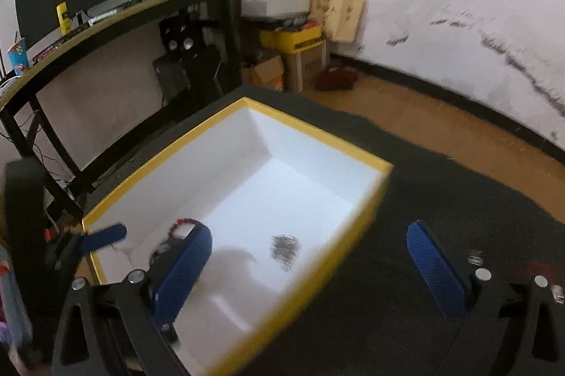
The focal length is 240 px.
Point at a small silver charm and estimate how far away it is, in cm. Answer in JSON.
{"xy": [284, 250], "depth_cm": 29.0}
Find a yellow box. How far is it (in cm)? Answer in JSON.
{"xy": [290, 42], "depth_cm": 115.2}
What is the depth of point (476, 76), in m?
1.123
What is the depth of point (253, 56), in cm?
126.4
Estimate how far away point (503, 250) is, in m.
0.257
